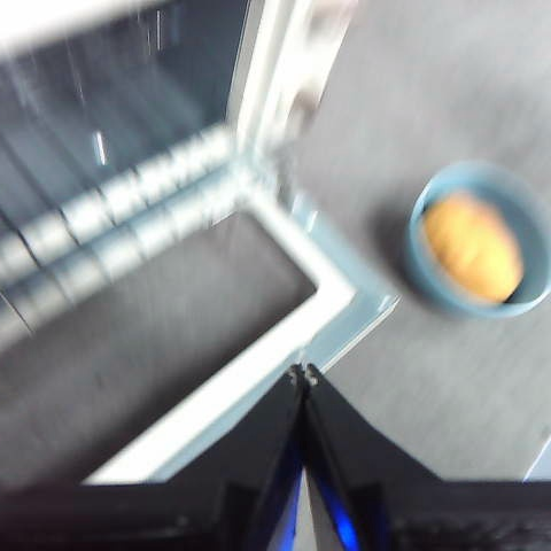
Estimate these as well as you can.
| end effector to the blue bowl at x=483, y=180 axial | 13.1 inches |
| the blue bowl left or right of hand | right |
